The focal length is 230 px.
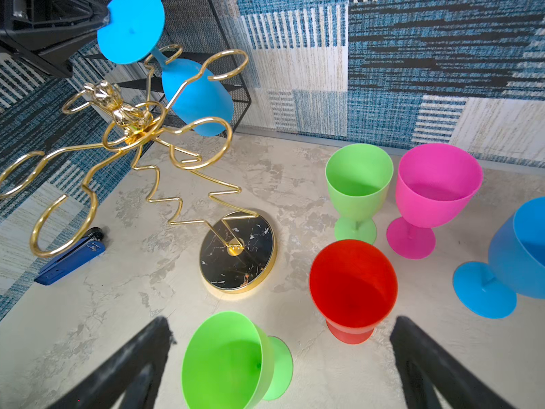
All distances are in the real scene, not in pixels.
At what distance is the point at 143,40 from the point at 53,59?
0.344 feet

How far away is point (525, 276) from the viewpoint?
0.688 feet

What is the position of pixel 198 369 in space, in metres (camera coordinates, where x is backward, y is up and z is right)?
(-0.244, -0.160, -0.077)

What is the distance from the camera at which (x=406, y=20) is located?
1.138 ft

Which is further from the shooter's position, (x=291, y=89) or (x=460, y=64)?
(x=291, y=89)

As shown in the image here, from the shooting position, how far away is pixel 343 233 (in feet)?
1.39

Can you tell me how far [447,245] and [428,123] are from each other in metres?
0.23

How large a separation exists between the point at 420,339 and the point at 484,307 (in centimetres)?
35.7

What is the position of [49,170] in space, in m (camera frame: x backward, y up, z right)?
(-0.609, 0.082, -0.569)

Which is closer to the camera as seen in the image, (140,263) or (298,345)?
(298,345)

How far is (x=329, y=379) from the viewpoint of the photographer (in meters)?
0.32

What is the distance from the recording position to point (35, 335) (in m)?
0.49

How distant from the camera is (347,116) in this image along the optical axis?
52.2 centimetres

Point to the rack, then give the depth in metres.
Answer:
[237,254], 0.442 metres

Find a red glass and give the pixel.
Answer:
(352,286)

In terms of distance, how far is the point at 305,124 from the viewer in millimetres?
595

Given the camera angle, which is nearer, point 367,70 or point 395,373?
point 395,373

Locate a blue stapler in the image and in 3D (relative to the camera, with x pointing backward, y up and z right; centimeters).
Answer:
[71, 259], at (-54.8, -11.8, -46.0)

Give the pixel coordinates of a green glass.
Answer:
[223, 358]

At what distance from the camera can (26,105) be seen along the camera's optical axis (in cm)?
55.1

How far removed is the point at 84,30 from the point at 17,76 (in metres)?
0.49
